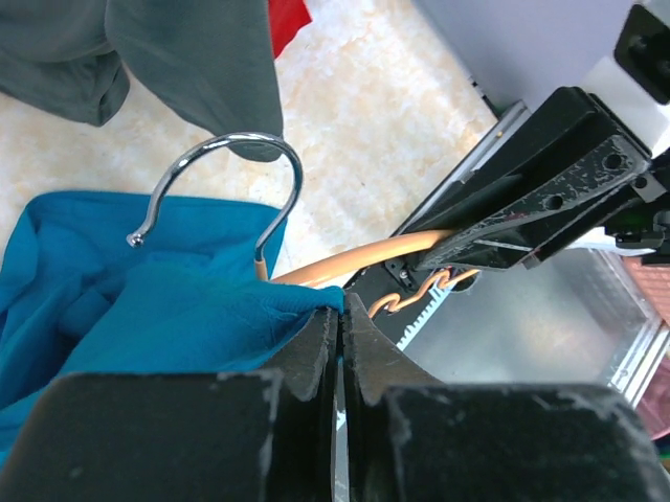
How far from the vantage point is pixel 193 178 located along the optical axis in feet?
1.721

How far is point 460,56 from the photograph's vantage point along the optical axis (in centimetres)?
70.2

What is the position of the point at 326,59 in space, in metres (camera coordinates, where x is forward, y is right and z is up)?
(0.606, -0.021, 0.287)

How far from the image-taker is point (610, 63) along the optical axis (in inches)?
8.53

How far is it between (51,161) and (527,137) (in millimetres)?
501

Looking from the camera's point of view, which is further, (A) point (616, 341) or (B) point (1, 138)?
(A) point (616, 341)

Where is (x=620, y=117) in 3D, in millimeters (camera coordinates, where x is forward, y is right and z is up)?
(217, 150, 72)

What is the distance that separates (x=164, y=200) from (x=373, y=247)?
0.376 metres

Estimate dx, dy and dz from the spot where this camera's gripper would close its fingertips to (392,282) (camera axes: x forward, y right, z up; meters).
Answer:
(0.469, 0.077, -0.028)

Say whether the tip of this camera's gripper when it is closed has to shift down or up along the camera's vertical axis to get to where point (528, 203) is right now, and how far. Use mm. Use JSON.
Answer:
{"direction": "up", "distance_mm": 46}

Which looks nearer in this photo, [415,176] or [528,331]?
[415,176]

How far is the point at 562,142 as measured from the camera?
0.746 feet

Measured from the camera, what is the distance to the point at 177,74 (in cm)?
26.9

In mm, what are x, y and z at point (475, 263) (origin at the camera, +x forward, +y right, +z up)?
(260, 86, -7)

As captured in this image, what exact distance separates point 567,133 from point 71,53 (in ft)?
1.199

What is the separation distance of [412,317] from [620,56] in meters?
0.464

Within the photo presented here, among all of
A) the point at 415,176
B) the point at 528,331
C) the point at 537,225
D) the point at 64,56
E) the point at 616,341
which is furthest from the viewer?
the point at 616,341

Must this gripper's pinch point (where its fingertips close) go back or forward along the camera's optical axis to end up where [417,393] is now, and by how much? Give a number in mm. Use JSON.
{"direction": "back", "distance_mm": 116}

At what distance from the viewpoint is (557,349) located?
0.730 m

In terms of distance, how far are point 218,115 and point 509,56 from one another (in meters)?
0.586

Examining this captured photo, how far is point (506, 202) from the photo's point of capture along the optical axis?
24.5cm

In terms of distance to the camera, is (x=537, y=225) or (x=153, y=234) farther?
(x=153, y=234)

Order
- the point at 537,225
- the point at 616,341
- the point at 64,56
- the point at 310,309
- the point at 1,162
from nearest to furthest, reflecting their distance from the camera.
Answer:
the point at 310,309, the point at 537,225, the point at 64,56, the point at 1,162, the point at 616,341

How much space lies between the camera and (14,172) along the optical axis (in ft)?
1.489

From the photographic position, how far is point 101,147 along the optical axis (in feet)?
1.600

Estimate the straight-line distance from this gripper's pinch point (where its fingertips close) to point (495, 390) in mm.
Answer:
117

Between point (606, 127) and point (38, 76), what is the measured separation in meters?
0.544
